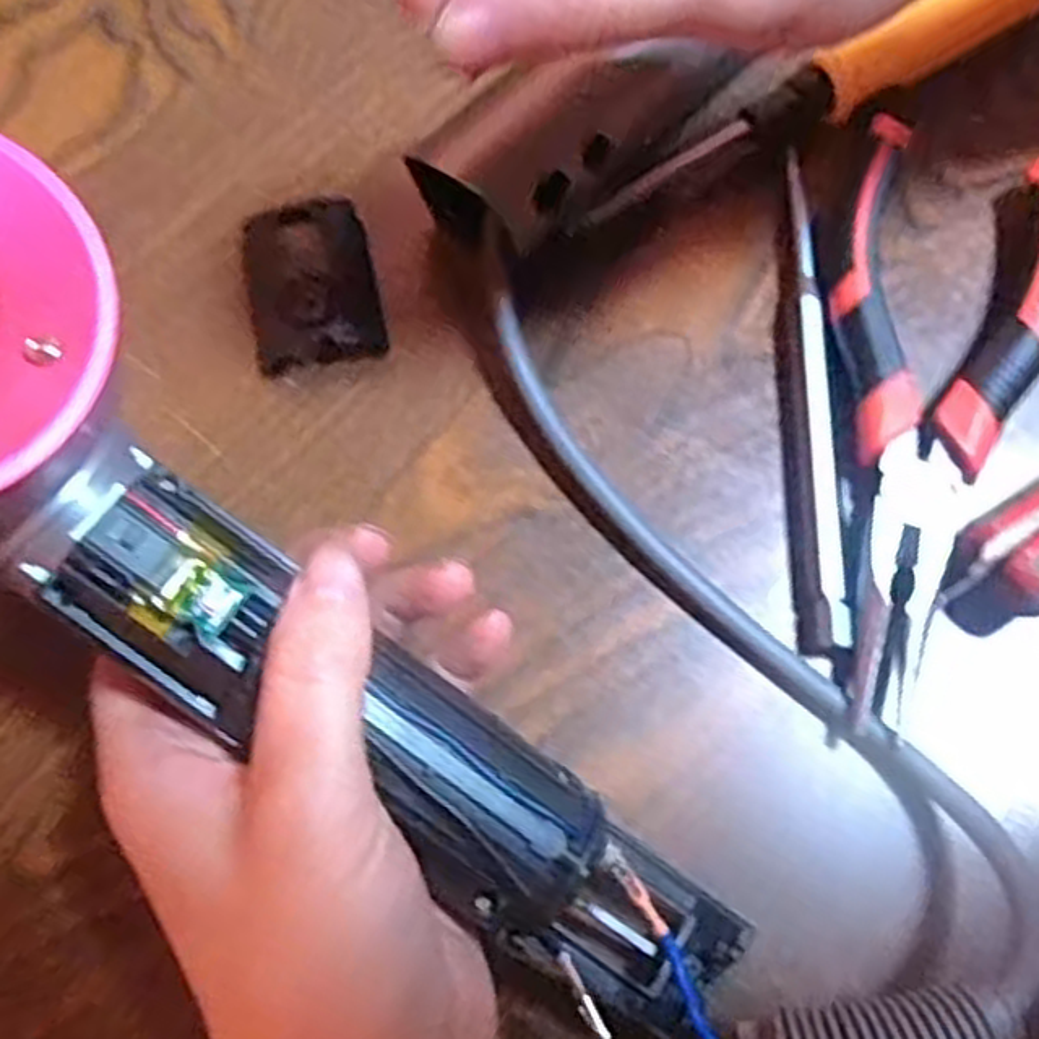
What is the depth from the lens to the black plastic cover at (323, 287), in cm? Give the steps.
Edge pixels: (300, 200), (330, 365)
Physical size parallel to the image plane ≈ 4.4 cm
Size in the image = √((330 − 300)² + (365 − 200)²) = 168 px
Focal length ≈ 1080 px
Distance from the camera = focal length × physical size / size in the image = 1080 × 4.4 / 168 = 28.3 cm
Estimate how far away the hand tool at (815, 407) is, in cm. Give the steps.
Edge pixels: (786, 159), (828, 658)
Physical size parallel to the image plane ≈ 12.7 cm
Size in the image = √((828 − 786)² + (658 − 159)²) = 501 px
Distance from the camera = focal length × physical size / size in the image = 1080 × 12.7 / 501 = 27.4 cm
